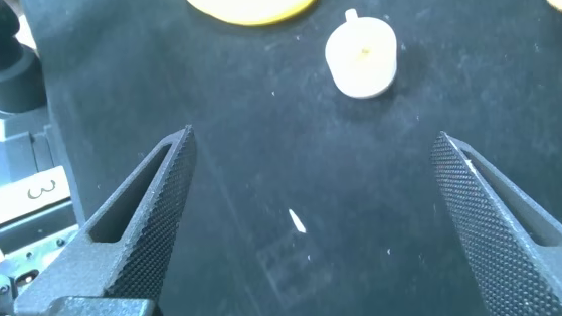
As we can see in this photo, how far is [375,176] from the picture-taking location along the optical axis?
258 mm

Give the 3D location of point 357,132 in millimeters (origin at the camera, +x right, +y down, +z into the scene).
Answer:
(65, -22, 275)

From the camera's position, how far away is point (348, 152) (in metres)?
0.273

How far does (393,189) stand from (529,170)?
0.092 meters

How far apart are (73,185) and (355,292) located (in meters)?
0.333

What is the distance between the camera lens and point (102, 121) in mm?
395

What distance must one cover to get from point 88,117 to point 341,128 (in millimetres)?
315

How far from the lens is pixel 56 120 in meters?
0.426

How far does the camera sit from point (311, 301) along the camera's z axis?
244 mm

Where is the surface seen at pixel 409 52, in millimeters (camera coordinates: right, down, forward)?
(113, -92, 282)

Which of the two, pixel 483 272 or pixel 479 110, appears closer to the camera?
pixel 483 272

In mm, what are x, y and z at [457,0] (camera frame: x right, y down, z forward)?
(157, -139, 282)

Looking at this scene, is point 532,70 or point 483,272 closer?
point 483,272

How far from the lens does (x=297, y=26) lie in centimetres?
33.6

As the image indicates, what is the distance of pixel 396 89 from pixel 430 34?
5.9cm

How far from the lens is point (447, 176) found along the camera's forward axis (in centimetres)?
12.0

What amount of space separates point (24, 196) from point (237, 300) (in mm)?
340

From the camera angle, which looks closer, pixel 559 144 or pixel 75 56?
pixel 559 144

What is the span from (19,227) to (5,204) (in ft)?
0.119

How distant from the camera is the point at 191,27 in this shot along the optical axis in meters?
0.392

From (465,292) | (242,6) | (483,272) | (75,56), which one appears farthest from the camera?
(75,56)

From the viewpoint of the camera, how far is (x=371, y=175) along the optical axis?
259mm

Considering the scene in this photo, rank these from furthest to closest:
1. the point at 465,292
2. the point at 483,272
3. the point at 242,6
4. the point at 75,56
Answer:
the point at 75,56, the point at 242,6, the point at 465,292, the point at 483,272
